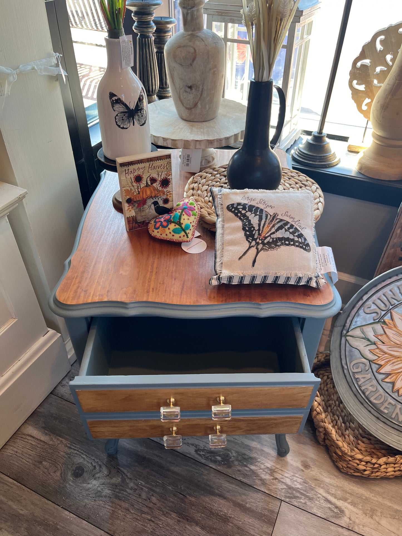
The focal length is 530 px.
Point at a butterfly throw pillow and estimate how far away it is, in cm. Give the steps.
Location: (265, 237)
Edge pixels: (217, 218), (317, 259)
Size in pixels = sqrt((317 - 217)^2 + (259 - 218)^2) = 108 px
Physical size: about 21.6 cm
Distance from the camera = focal length * physical size / size in pixels = 530 * 21.6 / 108 = 106.0 cm
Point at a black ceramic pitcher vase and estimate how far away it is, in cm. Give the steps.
Location: (258, 142)
Edge pixels: (251, 189), (268, 80)
Size in pixels = sqrt((268 - 251)^2 + (189 - 80)^2) = 110 px
Physical size: about 24.0 cm
Distance from the camera = focal length * physical size / size in pixels = 530 * 24.0 / 110 = 115.6 cm
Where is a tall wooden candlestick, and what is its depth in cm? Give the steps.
Location: (160, 47)
Edge pixels: (162, 98), (163, 16)
Size in pixels = sqrt((163 - 162)^2 + (98 - 16)^2) = 82 px
Physical size: about 23.2 cm
Distance from the camera = focal length * physical size / size in pixels = 530 * 23.2 / 82 = 150.0 cm
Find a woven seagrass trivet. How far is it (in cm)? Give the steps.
Location: (219, 180)
Edge pixels: (184, 192), (319, 187)
Size in pixels = sqrt((319 - 184)^2 + (192 - 187)^2) = 135 px
Physical size: about 32.5 cm
Distance from the camera = focal length * physical size / size in pixels = 530 * 32.5 / 135 = 127.6 cm
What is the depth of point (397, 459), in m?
1.25
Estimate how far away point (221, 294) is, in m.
1.05
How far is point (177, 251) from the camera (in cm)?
115.1
